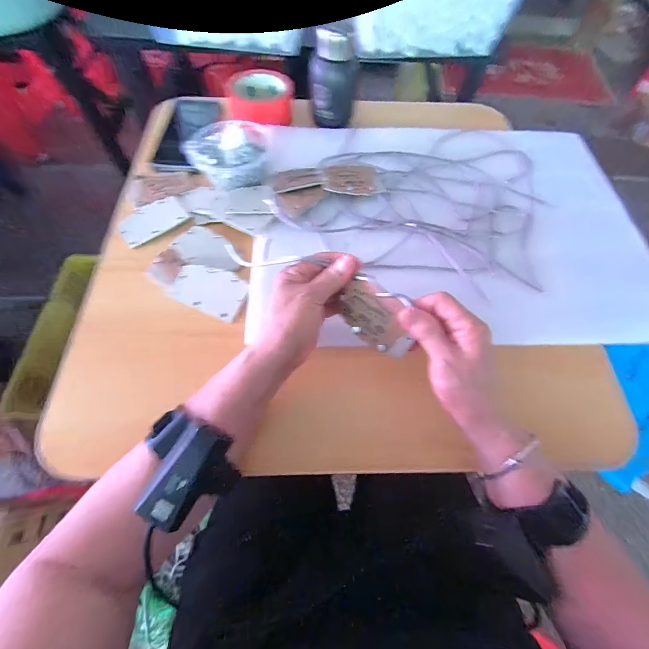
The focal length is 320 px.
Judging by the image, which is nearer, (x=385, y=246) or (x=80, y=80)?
(x=385, y=246)

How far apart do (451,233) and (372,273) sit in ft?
0.397

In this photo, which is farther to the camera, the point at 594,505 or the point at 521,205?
the point at 594,505

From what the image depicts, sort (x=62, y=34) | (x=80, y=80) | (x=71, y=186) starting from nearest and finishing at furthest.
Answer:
(x=62, y=34)
(x=80, y=80)
(x=71, y=186)

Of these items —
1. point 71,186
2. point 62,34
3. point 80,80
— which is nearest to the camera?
point 62,34

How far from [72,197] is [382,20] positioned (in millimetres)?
1412

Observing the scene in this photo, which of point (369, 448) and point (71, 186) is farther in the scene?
point (71, 186)

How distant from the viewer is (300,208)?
425 millimetres

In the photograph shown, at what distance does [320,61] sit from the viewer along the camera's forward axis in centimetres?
46.3

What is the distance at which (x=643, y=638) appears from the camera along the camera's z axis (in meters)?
0.223

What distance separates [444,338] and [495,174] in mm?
335

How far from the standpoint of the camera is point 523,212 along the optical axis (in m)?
0.438

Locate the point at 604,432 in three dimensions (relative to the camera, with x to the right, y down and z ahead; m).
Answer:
(0.310, 0.120, 0.358)

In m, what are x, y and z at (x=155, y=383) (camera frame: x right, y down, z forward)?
(-0.320, 0.113, 0.614)

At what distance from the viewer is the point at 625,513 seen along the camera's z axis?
586mm

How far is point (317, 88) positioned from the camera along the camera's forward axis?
0.483m

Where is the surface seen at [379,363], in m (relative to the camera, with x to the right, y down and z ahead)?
(0.056, 0.040, 0.332)

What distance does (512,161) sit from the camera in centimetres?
47.6

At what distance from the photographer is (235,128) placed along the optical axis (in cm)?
41.0

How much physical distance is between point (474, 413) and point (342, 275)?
0.163 meters

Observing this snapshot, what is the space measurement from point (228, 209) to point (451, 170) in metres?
0.326

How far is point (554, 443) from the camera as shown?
393 millimetres

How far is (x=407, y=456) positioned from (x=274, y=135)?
49.1 cm
